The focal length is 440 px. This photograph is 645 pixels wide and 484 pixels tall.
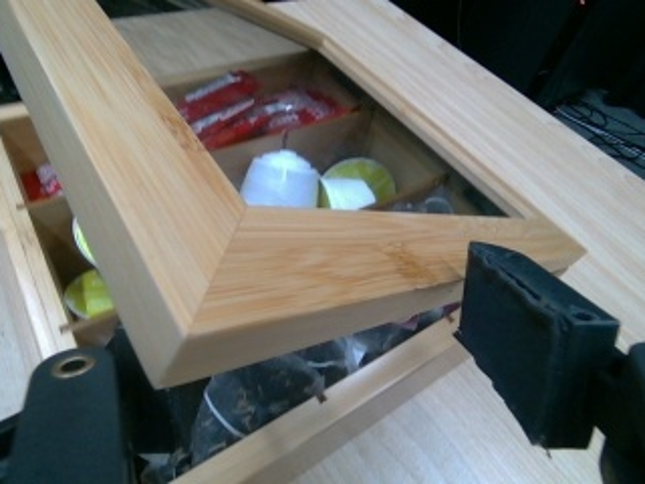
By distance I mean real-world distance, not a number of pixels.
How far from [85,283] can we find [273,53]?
198 millimetres

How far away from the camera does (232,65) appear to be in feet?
0.94

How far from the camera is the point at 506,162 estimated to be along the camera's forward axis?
0.41 m

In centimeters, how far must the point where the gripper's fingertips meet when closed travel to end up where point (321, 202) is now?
13.7

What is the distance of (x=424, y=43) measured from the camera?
53.2 cm

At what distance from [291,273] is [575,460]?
0.791 feet

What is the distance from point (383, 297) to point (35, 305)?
14.0cm

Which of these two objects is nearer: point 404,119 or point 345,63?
point 404,119

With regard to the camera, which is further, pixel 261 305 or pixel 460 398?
pixel 460 398

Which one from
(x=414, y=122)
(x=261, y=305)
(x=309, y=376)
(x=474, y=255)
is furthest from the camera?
(x=414, y=122)

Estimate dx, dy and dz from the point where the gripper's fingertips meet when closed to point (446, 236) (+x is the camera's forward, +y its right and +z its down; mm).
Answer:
(34, 37, -10)

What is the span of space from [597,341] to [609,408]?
0.034 ft

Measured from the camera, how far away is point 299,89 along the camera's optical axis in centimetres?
31.9

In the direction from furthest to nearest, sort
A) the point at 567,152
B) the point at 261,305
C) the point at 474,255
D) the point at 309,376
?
1. the point at 567,152
2. the point at 309,376
3. the point at 474,255
4. the point at 261,305

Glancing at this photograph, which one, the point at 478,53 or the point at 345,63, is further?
the point at 478,53

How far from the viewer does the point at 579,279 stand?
32.9cm

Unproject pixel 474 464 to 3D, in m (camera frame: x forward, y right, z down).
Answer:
(0.229, 0.079, 0.115)

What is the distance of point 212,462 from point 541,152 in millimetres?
411

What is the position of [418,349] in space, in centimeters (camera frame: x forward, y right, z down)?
(17.9, 3.9, 4.4)

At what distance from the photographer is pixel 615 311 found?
31.6 centimetres

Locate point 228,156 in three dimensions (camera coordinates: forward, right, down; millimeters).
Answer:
(240, -52, -47)

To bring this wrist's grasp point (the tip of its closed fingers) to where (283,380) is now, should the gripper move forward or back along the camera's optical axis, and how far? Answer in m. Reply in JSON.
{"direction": "forward", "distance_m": 0.060}

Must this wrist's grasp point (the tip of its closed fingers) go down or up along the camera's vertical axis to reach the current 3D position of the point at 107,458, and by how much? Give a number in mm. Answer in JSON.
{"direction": "down", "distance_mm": 16}

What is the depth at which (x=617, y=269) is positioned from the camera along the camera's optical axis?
0.34 m

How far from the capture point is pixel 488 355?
0.295 feet

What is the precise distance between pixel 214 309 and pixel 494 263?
5.7 cm

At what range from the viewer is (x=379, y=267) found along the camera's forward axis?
9.9 centimetres
